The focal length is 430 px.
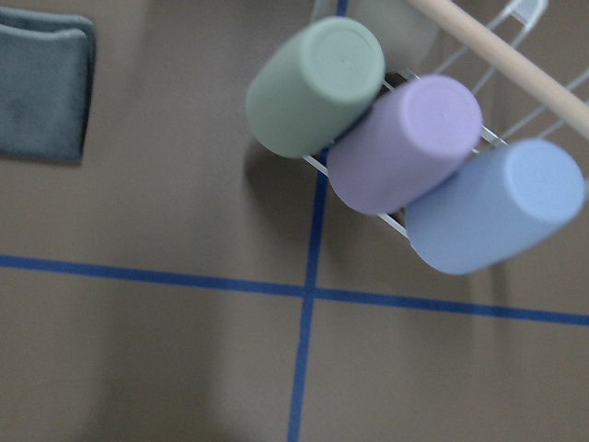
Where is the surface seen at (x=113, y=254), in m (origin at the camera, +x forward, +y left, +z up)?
(0.368, 0.157, -0.030)

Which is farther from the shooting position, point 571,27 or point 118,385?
point 571,27

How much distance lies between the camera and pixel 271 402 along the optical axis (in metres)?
0.362

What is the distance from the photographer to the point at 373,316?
0.380 metres

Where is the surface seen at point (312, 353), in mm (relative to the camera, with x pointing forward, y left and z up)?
(371, -15, -116)

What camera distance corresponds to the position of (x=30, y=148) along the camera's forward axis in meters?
0.369

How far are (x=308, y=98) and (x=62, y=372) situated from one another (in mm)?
300

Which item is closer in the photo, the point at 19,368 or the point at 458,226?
the point at 458,226

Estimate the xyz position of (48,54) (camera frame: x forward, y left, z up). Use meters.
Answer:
(0.377, 0.220, 0.147)

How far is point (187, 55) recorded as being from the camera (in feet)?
1.313

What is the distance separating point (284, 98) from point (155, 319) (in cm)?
22.1

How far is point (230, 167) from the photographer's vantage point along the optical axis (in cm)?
38.8

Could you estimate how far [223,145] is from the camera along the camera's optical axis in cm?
39.1

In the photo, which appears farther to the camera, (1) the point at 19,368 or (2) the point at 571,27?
(2) the point at 571,27

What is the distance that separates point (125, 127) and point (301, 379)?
27.3 centimetres

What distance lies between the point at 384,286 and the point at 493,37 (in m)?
0.218

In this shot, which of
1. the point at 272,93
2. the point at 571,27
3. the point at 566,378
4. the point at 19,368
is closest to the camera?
the point at 272,93

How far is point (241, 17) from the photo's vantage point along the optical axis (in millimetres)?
410

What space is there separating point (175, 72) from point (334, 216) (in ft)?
0.657

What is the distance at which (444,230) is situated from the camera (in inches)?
11.43

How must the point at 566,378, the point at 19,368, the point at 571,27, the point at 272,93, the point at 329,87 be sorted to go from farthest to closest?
the point at 571,27
the point at 566,378
the point at 19,368
the point at 272,93
the point at 329,87

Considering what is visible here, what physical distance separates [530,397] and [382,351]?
142 mm

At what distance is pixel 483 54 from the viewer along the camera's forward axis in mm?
259
